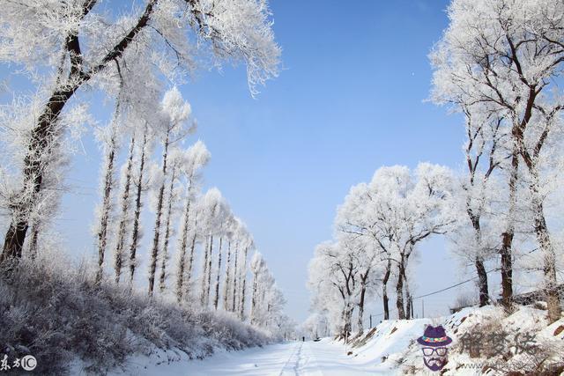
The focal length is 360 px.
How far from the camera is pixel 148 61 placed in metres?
8.70

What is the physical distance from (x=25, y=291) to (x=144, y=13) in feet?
19.3

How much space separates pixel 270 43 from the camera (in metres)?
8.31

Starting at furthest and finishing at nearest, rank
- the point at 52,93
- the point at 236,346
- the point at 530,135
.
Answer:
1. the point at 236,346
2. the point at 530,135
3. the point at 52,93

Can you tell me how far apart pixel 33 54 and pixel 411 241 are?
23035mm

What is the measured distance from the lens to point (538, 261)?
30.9ft

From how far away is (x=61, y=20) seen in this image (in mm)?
6711

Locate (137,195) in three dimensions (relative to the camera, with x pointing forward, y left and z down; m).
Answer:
(19.12, 7.55, 0.42)

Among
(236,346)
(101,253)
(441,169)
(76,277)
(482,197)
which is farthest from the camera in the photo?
(441,169)

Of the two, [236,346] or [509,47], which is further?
[236,346]

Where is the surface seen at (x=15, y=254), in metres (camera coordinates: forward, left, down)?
(6.67, 4.87, 1.21)

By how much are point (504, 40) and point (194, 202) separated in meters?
22.9

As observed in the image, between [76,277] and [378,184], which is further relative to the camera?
[378,184]

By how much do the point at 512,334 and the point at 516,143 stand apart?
6.06 metres

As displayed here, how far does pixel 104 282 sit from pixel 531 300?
1272 centimetres

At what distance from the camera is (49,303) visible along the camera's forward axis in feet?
20.9

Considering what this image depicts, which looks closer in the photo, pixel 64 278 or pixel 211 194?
pixel 64 278

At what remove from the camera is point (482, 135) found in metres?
16.7

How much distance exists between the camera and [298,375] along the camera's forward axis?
9.26 meters

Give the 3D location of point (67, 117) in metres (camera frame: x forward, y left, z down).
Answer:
(7.05, 4.14, -1.36)

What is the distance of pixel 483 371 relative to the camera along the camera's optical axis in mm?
6582

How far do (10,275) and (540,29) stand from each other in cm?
1422

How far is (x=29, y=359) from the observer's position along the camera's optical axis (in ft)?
16.3
